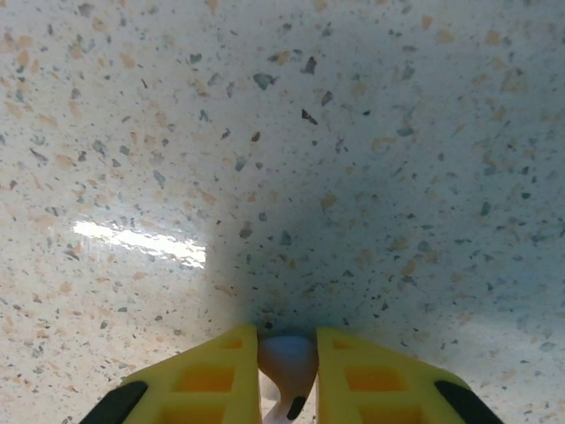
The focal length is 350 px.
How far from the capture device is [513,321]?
0.09 metres

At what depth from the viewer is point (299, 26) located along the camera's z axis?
0.07 m

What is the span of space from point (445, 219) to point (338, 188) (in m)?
0.03

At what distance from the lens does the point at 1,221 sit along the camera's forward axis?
0.284ft

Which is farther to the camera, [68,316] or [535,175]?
[68,316]

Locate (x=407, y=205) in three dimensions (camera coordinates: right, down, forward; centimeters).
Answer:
(2.9, -0.1, 7.9)

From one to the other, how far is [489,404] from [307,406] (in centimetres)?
5.2

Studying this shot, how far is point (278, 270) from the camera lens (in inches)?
3.41

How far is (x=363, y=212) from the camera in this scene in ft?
0.26

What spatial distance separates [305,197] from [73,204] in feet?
0.18

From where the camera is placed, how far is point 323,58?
7.0 centimetres

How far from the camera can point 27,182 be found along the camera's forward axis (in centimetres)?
8.3

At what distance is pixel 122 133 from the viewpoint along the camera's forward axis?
7.7cm

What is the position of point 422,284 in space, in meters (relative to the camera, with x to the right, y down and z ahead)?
(0.035, 0.018, 0.086)

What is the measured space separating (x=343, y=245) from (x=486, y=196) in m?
0.03
